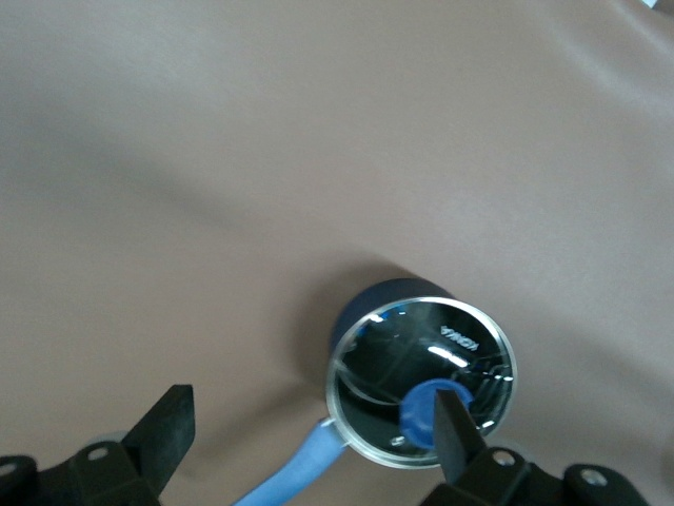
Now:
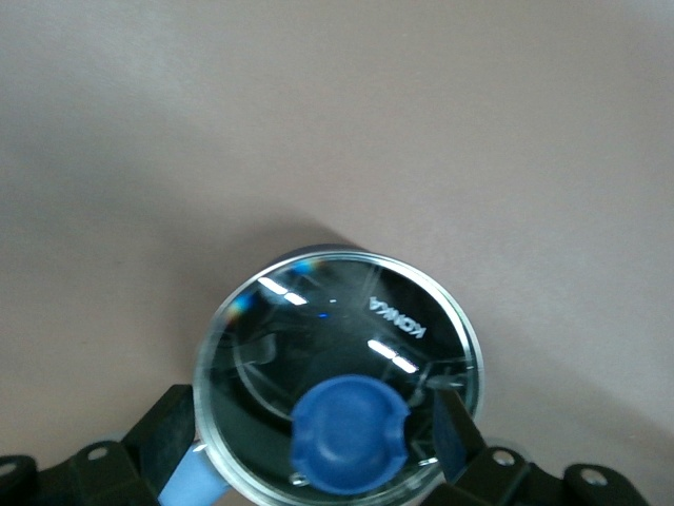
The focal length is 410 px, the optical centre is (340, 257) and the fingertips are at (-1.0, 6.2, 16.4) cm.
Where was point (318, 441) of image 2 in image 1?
[416, 418]
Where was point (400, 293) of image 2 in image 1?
[460, 322]
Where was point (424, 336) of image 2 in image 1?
[478, 349]
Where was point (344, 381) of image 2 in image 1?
[430, 383]
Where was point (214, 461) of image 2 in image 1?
[339, 430]
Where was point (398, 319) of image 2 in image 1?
[460, 339]
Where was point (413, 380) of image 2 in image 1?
[465, 371]
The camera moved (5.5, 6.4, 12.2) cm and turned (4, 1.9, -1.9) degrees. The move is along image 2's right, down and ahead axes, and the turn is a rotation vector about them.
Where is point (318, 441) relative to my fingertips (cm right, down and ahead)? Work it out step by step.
Match in image 1: (416, 418)
Lens distortion: small
With the camera's turn undone = (416, 418) rotated by (-4, -1.9, 1.9) degrees = (398, 453)
Disparity in x = 398 - 318 = 80 px
Pixels from centre = 398 - 340 = 58 px
Depth = (focal length × move right - pixels from centre × move ahead) / disparity = (410 × 5.5 - 58 × 12.2) / 80 = (2255 - 707.6) / 80 = 1547.4 / 80 = 19.3 cm
Right of the camera = (x - centre x) × depth / focal length = (318 - 340) × 19.3 / 410 = -1.0 cm
Down from the camera = (y - centre y) × depth / focal length = (441 - 257) × 19.3 / 410 = 8.7 cm
From the fingertips = (right, down, depth) - fingertips = (-1.0, 8.7, 19.3) - (-1.0, 6.2, 16.4) = (0.0, 2.5, 2.9) cm
Between the fingers? no
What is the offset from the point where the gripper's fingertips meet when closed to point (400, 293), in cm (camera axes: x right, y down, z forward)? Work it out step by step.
Match in image 1: (460, 322)
Lens distortion: small
With the camera's turn undone = (460, 322) rotated by (-4, -1.9, 1.9) degrees = (444, 355)
Disparity in y = 355 - 293 = 62 px
Pixels from centre = 355 - 257 = 98 px
Depth = (focal length × move down - pixels from centre × move ahead) / disparity = (410 × 6.4 - 98 × 12.2) / 62 = (2624 - 1195.6) / 62 = 1428.4 / 62 = 23.0 cm
Right of the camera = (x - centre x) × depth / focal length = (400 - 340) × 23.0 / 410 = 3.4 cm
Down from the camera = (y - centre y) × depth / focal length = (293 - 257) × 23.0 / 410 = 2.0 cm
From the fingertips = (right, down, depth) - fingertips = (3.4, 2.0, 23.0) - (-1.0, 6.2, 16.4) = (4.4, -4.2, 6.6) cm
Between the fingers? no
